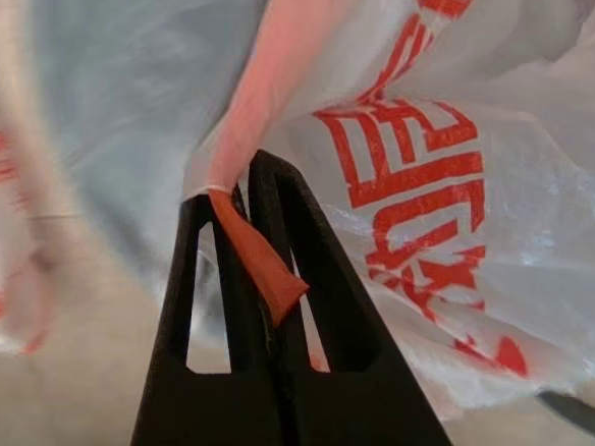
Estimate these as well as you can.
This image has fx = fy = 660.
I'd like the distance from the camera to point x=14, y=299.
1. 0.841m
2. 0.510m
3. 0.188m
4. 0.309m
2.
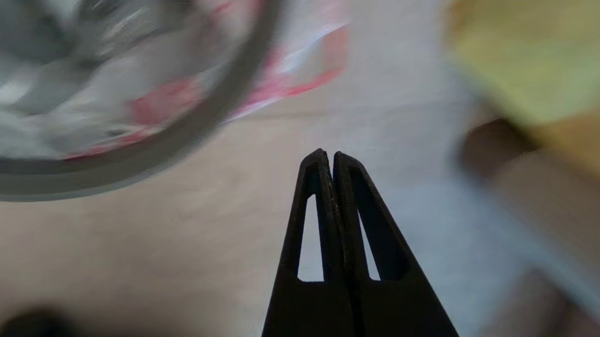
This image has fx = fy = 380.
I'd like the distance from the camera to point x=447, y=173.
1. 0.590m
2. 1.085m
1.
